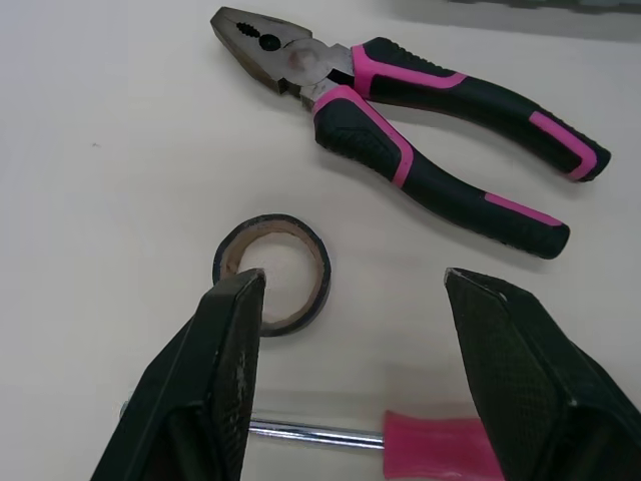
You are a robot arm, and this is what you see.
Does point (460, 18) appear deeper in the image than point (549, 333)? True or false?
true
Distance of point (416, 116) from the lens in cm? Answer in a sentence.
It's roughly 15.2 cm from the lens.
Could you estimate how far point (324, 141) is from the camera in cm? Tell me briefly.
Close to 14.6 cm.
